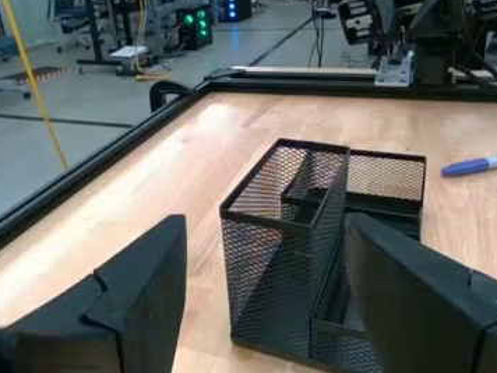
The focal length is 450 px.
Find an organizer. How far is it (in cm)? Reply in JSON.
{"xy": [314, 180], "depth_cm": 32.8}
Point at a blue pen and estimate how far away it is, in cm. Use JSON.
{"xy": [469, 166], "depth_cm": 46.6}
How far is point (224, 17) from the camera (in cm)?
618.6
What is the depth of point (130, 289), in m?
0.069
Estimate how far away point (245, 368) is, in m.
0.272
